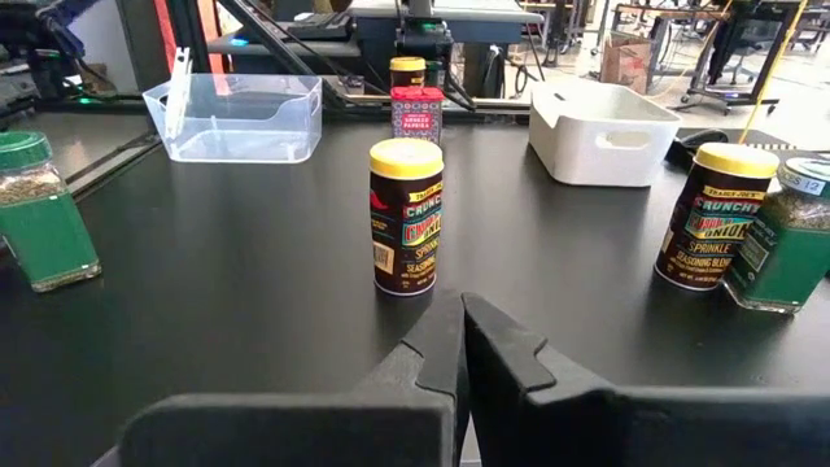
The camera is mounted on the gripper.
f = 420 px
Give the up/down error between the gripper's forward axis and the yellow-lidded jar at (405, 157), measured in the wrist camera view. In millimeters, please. 8 up
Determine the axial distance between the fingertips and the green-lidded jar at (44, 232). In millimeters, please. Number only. 186
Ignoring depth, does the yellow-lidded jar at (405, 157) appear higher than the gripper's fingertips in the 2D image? yes
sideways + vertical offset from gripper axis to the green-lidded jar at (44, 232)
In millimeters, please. 283 to the left; 47 down
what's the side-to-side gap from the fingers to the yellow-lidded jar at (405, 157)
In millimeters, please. 22 to the left
